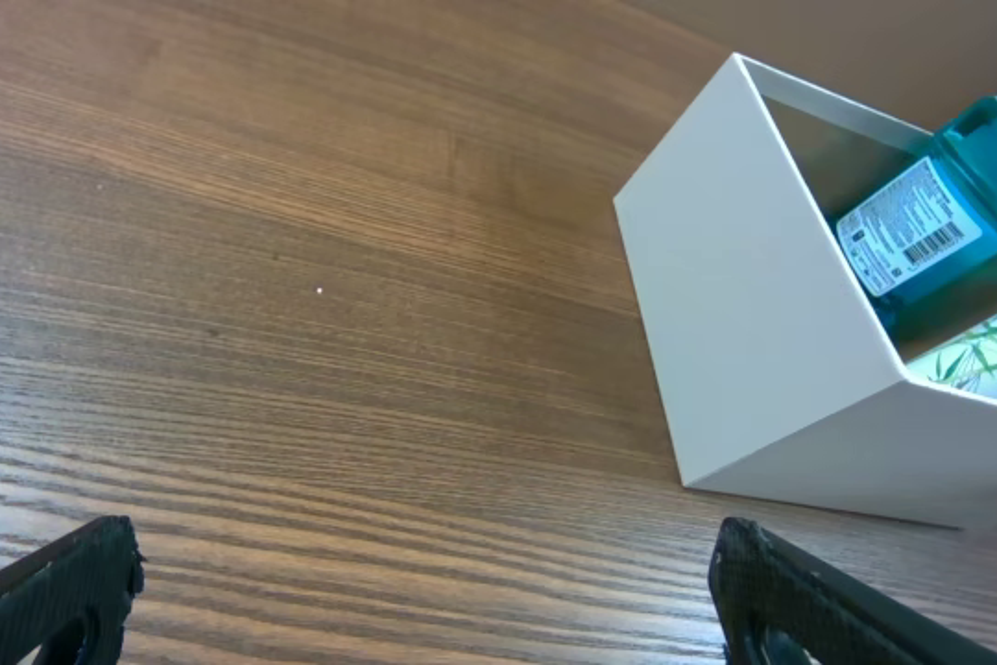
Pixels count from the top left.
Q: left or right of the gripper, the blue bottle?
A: right
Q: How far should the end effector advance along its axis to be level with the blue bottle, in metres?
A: 0.229
